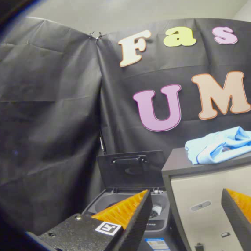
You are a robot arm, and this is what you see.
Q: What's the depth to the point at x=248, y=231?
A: 1.5 inches.
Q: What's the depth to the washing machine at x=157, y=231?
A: 12.5 inches.
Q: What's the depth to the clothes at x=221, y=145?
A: 10.9 inches.
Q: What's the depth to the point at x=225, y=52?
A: 25.4 inches.
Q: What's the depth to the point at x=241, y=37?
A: 23.0 inches.
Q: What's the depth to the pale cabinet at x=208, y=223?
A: 10.3 inches.
